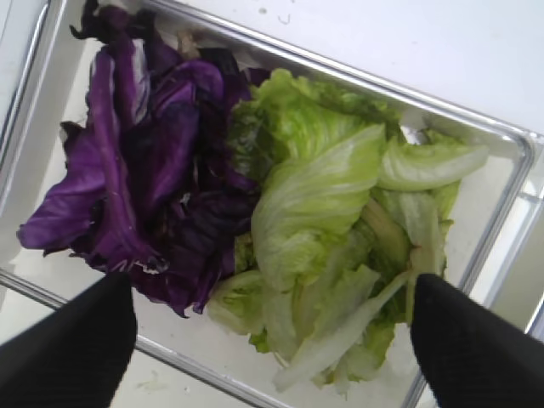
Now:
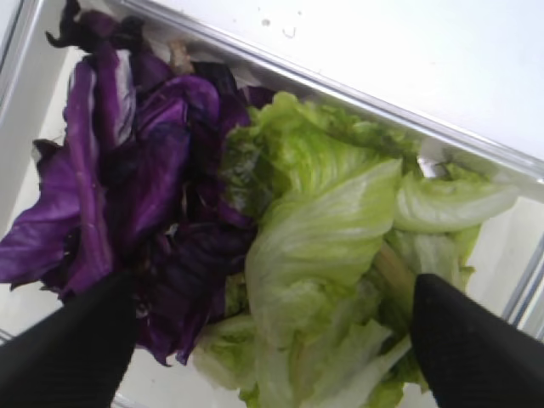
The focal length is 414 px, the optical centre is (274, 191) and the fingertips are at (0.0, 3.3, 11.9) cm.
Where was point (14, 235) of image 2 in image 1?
[46, 206]
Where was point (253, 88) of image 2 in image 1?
[253, 70]
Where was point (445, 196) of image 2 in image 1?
[425, 158]
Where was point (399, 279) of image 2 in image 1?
[385, 230]
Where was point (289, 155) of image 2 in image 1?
[287, 127]
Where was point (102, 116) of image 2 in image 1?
[121, 98]
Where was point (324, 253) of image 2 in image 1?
[318, 207]
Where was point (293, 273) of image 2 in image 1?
[292, 225]
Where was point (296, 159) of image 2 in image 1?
[293, 130]
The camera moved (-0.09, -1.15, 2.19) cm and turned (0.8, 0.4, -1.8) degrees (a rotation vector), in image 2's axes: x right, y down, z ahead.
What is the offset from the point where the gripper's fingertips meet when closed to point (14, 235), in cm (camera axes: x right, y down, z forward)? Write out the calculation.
Match in image 1: (46, 206)
Lens distortion: small
Without the rotation = (46, 206) rotated by (-0.8, -0.4, 1.8) degrees = (42, 205)
Parallax in y = 205 - 235 = -30 px
Pixels from centre = 205 - 191 = 14 px
Depth = (focal length * move down - pixels from centre * move ahead) / parallax = (414 * (-1.15) - 14 * 2.19) / (-30) = (-476.1 - 30.66) / (-30) = -506.76 / (-30) = 16.9 cm
Right of the camera = (x - centre x) * depth / focal length = (14 - 274) * 16.9 / 414 = -10.6 cm
Down from the camera = (y - centre y) * depth / focal length = (235 - 191) * 16.9 / 414 = 1.8 cm
From the fingertips = (right, down, depth) - fingertips = (-10.6, 1.8, 16.9) - (0.0, 3.3, 11.9) = (-10.6, -1.5, 5.0) cm
Would closing now pinch that exact spot? no
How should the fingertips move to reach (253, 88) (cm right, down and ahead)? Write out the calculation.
Match in image 1: (253, 70)
Lens distortion: small, but the shift is too small to rely on once the turn is undone
Depth by eye ≈ 17.2 cm
Right of the camera = (x - centre x) * depth / focal length = (253 - 274) * 17.2 / 414 = -0.9 cm
Down from the camera = (y - centre y) * depth / focal length = (88 - 191) * 17.2 / 414 = -4.3 cm
From the fingertips = (right, down, depth) - fingertips = (-0.9, -4.3, 17.2) - (0.0, 3.3, 11.9) = (-0.9, -7.6, 5.3) cm
Would closing now pinch that exact spot? no
